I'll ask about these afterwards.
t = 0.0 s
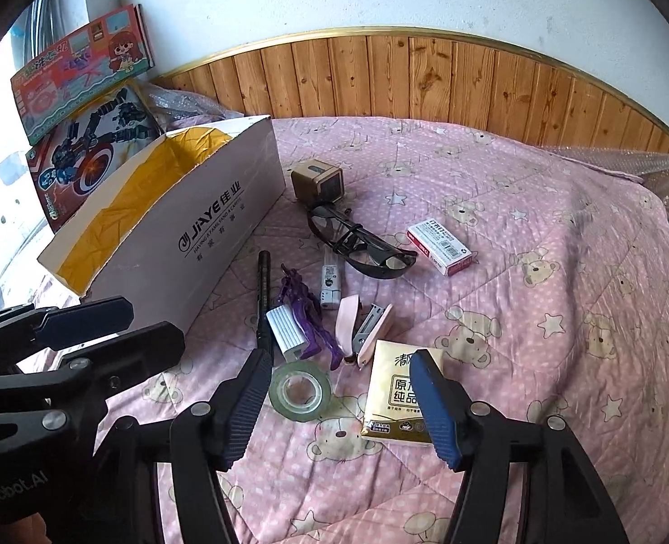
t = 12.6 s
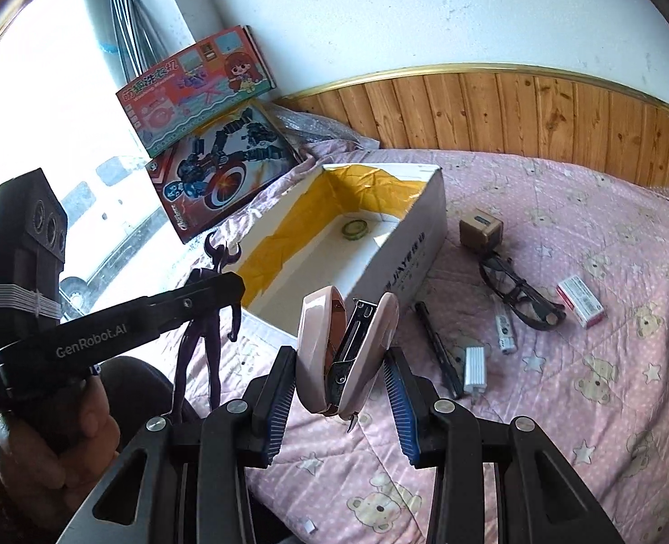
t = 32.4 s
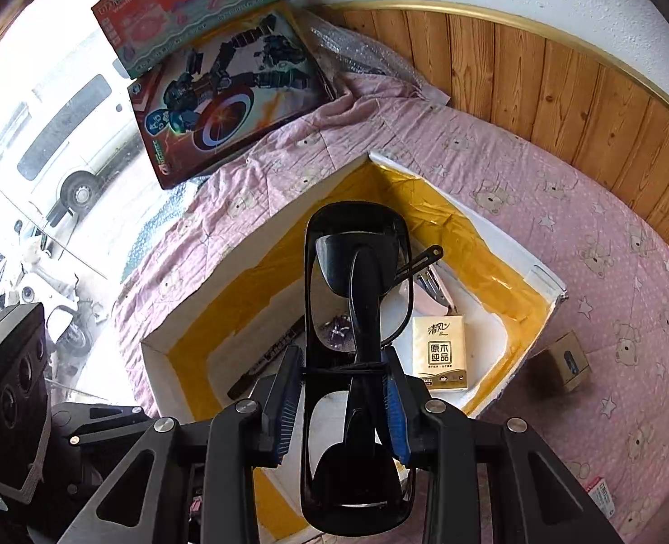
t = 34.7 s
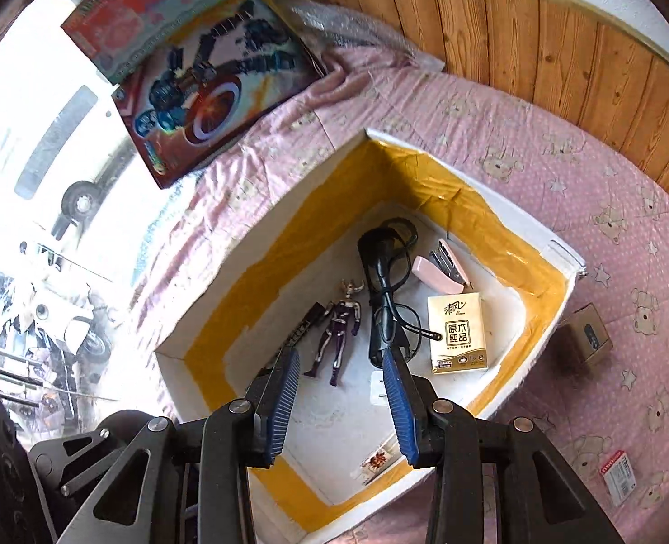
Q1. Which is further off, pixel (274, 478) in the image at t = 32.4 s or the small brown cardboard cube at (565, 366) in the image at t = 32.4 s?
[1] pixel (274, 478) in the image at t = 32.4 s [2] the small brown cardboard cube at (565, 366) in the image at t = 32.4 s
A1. 1

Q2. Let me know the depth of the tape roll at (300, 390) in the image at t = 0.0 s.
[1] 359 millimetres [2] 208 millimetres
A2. 2

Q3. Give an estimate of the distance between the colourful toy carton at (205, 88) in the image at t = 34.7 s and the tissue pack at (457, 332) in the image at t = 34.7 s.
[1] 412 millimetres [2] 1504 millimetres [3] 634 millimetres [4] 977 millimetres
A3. 3

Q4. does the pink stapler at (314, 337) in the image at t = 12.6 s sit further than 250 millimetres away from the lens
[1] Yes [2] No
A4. 2

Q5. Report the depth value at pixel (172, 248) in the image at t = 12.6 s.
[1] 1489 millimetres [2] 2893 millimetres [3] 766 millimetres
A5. 3

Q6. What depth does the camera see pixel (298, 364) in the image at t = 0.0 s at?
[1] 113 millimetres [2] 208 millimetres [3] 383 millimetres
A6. 2

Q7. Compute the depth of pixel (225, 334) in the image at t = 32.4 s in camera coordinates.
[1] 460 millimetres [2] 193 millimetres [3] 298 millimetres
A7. 3

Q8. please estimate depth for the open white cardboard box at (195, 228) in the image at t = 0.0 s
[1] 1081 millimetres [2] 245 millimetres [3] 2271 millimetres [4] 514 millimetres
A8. 2

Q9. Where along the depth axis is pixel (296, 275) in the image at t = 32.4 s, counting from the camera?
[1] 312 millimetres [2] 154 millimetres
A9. 1

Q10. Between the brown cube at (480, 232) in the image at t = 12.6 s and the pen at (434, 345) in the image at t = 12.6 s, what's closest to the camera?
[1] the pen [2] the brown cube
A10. 1

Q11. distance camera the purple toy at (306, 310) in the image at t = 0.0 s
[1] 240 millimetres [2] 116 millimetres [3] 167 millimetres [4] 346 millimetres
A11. 1

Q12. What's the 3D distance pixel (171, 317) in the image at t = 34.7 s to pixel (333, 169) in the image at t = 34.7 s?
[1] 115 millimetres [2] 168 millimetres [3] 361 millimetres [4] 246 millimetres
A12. 3

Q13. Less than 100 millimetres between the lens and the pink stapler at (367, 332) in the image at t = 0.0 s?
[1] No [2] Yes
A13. 1

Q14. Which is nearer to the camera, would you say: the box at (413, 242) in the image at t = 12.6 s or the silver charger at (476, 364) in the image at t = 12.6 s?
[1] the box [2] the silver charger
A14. 2

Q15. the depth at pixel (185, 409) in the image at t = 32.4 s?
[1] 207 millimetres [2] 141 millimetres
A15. 1

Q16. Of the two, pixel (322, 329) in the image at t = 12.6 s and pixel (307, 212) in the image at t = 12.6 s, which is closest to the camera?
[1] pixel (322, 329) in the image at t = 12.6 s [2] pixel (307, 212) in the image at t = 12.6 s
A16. 1

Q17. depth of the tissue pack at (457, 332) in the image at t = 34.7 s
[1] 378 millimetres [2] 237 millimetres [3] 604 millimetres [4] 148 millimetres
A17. 2

